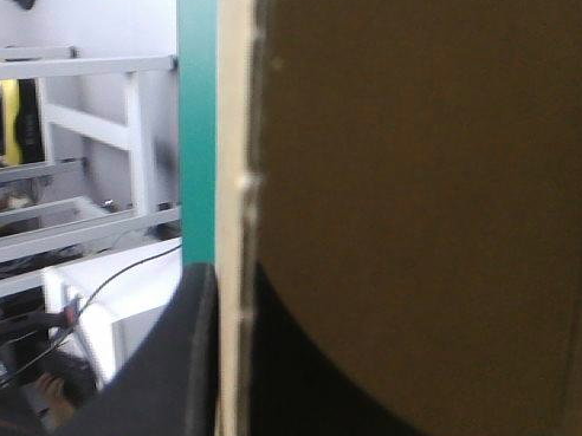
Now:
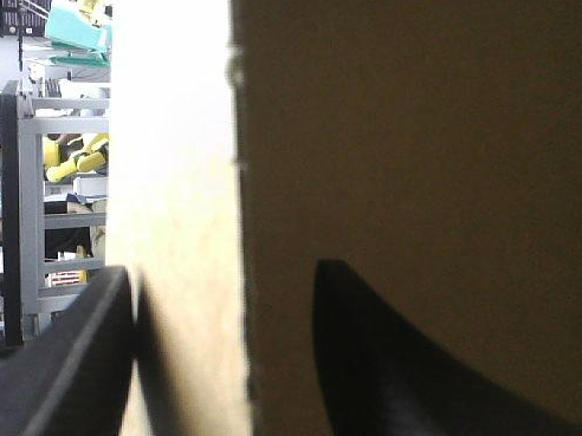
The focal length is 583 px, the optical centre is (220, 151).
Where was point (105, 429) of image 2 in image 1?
on the gripper
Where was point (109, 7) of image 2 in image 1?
out of view
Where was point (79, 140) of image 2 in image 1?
out of view
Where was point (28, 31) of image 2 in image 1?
out of view
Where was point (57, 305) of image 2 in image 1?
out of view
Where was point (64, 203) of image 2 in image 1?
out of view
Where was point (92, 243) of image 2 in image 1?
out of view
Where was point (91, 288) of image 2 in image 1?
on the gripper
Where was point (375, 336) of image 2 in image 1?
on the gripper
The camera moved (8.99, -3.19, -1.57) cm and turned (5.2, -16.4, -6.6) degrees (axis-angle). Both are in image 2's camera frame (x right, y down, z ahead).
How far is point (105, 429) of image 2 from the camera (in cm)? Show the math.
Match in image 1: it moves with the camera, so can't triangulate
Estimated depth: about 9.5 cm
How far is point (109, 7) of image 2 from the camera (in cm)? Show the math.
Match in image 1: out of view, so can't triangulate
Estimated depth: about 300.6 cm
